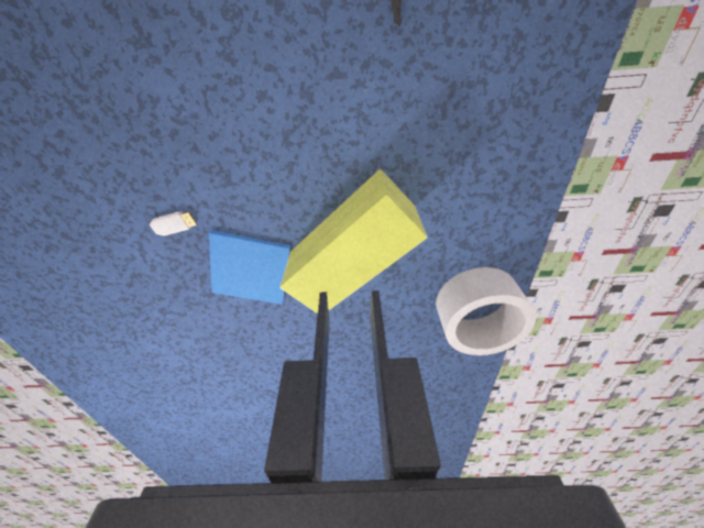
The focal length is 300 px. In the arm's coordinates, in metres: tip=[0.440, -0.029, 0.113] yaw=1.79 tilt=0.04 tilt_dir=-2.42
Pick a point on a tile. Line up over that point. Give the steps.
Tile: pixel (248, 266)
Where the gripper would land: (350, 193)
Gap right in the picture ~ -0.117 m
Gap up in the picture ~ -0.084 m
Picture right, in the arm's axes = (cos(yaw), sin(yaw)) = (cos(1.79), sin(1.79)) = (-0.217, 0.976)
Picture up, in the arm's axes = (-sin(yaw), cos(yaw)) = (-0.976, -0.217)
Move = gap right * picture right + gap up * picture up = -0.117 * (-0.217, 0.976) + (-0.084) * (-0.976, -0.217) = (0.107, -0.096) m
Target = tip + move = (0.440, -0.029) + (0.107, -0.096) = (0.547, -0.125) m
Distance to move = sqrt(0.107**2 + (-0.096)**2) = 0.144 m
Lined up to begin with (within 0.02 m)? 0.144 >= 0.02, so no
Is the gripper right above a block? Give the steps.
Block: pixel (353, 243)
Where the gripper would land: (350, 193)
Gap right in the picture ~ 0.003 m
Gap up in the picture ~ -0.020 m
Picture right, in the arm's axes = (cos(yaw), sin(yaw)) = (cos(1.79), sin(1.79)) = (-0.217, 0.976)
Picture up, in the arm's axes = (-sin(yaw), cos(yaw)) = (-0.976, -0.217)
Move = gap right * picture right + gap up * picture up = 0.003 * (-0.217, 0.976) + (-0.020) * (-0.976, -0.217) = (0.019, 0.007) m
Target = tip + move = (0.440, -0.029) + (0.019, 0.007) = (0.459, -0.022) m
Distance to move = sqrt(0.019**2 + 0.007**2) = 0.02025 m
Lined up (within 0.02 m)? 0.02025 >= 0.02, so no
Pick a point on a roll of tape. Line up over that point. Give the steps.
Roll of tape: pixel (491, 326)
Where the gripper would land: (350, 193)
Gap right in the picture ~ 0.177 m
Gap up in the picture ~ -0.173 m
Picture right, in the arm's axes = (cos(yaw), sin(yaw)) = (cos(1.79), sin(1.79)) = (-0.217, 0.976)
Picture up, in the arm's axes = (-sin(yaw), cos(yaw)) = (-0.976, -0.217)
Move = gap right * picture right + gap up * picture up = 0.177 * (-0.217, 0.976) + (-0.173) * (-0.976, -0.217) = (0.130, 0.210) m
Target = tip + move = (0.440, -0.029) + (0.130, 0.210) = (0.570, 0.181) m
Distance to move = sqrt(0.130**2 + 0.210**2) = 0.247 m
Lined up to begin with (within 0.02 m)? 0.247 >= 0.02, so no
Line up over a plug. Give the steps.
Plug: pixel (173, 223)
Where the gripper would land: (350, 193)
Gap right in the picture ~ -0.181 m
Gap up in the picture ~ -0.028 m
Picture right, in the arm's axes = (cos(yaw), sin(yaw)) = (cos(1.79), sin(1.79)) = (-0.217, 0.976)
Picture up, in the arm's axes = (-sin(yaw), cos(yaw)) = (-0.976, -0.217)
Move = gap right * picture right + gap up * picture up = -0.181 * (-0.217, 0.976) + (-0.028) * (-0.976, -0.217) = (0.067, -0.171) m
Target = tip + move = (0.440, -0.029) + (0.067, -0.171) = (0.507, -0.200) m
Distance to move = sqrt(0.067**2 + (-0.171)**2) = 0.184 m
Lined up to begin with (within 0.02 m)? 0.184 >= 0.02, so no
